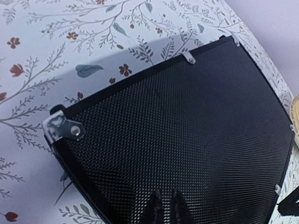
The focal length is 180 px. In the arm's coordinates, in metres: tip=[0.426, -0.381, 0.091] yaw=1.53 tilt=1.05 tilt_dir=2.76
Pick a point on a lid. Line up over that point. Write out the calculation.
Lid: pixel (179, 134)
Going straight down, the gripper lands at: (123, 196)
Error right in the picture ≈ 0.022 m
Error up in the picture ≈ 0.048 m
Picture right, in the arm's axes = (cos(yaw), sin(yaw)) = (cos(1.53), sin(1.53)) = (0.041, 0.999)
Picture up, in the arm's axes = (-sin(yaw), cos(yaw)) = (-0.999, 0.041)
Move = error right · picture right + error up · picture up = 0.022 · (0.041, 0.999) + 0.048 · (-0.999, 0.041) = (-0.047, 0.024) m
New position = tip + move = (0.426, -0.381) + (-0.047, 0.024) = (0.379, -0.357) m
Length of the move = √((-0.047)² + 0.024²) = 0.053 m
Lined up before moving (within 0.02 m)? 0.053 ≥ 0.02, so no
